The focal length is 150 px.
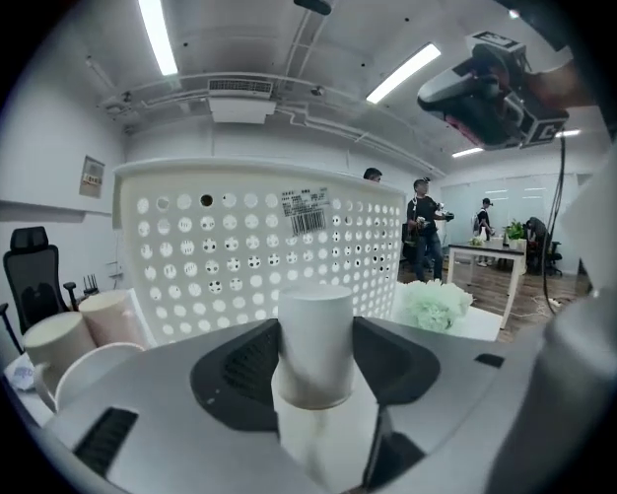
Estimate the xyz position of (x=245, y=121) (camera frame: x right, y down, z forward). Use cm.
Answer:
(-106.4, -210.3, 197.1)

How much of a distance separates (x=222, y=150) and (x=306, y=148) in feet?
5.006

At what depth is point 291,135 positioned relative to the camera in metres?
2.461

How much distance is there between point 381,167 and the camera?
10.532 feet

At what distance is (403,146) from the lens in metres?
3.198

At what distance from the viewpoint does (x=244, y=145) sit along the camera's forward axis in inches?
86.52

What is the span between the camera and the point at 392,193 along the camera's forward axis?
177 mm

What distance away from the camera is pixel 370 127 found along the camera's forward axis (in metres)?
2.838

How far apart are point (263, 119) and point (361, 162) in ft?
7.242

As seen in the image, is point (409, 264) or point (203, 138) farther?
point (409, 264)

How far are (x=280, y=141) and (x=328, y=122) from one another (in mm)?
932

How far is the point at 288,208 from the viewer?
0.125 m

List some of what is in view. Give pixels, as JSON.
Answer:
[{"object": "upright white cup", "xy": [314, 326]}]

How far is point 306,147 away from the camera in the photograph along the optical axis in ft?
8.477

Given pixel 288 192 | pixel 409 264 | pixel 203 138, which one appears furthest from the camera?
pixel 409 264

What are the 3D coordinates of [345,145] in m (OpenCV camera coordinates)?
(0.803, -2.250, 2.865)

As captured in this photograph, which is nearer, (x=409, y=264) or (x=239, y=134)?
(x=239, y=134)

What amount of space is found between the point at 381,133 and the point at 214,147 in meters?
3.722
